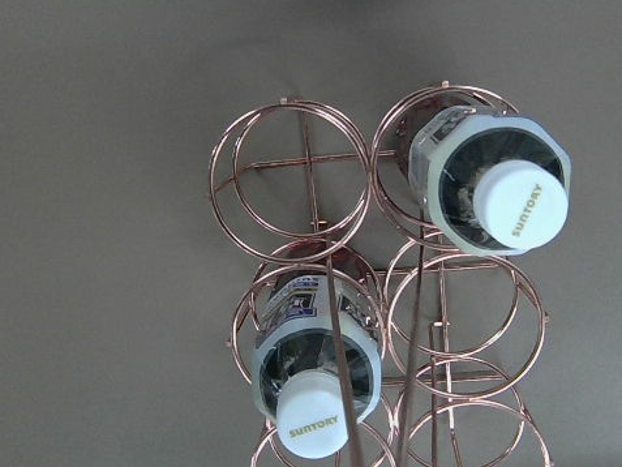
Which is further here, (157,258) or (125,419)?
(125,419)

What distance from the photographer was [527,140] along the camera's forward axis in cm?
26.6

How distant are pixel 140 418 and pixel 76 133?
22.4 centimetres

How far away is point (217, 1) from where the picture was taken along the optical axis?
1.342ft

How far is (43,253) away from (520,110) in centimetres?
36.1

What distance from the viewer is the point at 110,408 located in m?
0.490

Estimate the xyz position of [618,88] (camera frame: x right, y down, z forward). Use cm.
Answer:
(20.8, -9.8, 39.7)

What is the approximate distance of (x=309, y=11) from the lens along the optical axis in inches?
15.92

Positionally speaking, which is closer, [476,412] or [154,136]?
[154,136]

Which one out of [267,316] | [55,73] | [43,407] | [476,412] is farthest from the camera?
[43,407]

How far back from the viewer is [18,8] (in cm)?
42.2

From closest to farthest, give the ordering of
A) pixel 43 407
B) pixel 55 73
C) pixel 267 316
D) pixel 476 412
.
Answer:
pixel 267 316
pixel 55 73
pixel 476 412
pixel 43 407

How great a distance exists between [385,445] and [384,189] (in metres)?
0.192

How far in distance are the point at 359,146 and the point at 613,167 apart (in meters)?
0.178

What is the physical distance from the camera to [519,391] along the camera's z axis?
456 mm

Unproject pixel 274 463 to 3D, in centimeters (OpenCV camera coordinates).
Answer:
(-2.9, 18.2, 48.7)

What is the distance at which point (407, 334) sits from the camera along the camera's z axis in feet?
1.487

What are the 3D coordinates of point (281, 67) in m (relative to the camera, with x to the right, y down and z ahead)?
(-0.020, -0.114, 0.415)

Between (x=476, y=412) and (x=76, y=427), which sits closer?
(x=476, y=412)

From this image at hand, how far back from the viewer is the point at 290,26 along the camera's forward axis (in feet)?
1.339

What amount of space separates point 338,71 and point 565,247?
20.4cm

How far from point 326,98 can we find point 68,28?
0.183 meters

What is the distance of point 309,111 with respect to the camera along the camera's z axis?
41.9cm
